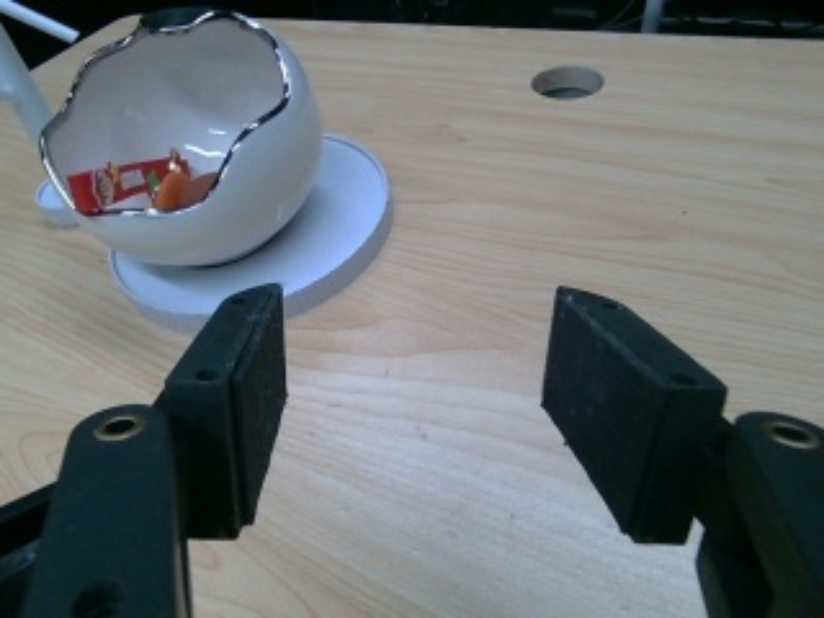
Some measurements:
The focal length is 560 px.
The width of the bowl seen at (184,132) is one hundred twenty-five millimetres.
Measured from the camera, the bowl seen at (184,132) is three hundred twenty-five millimetres away.
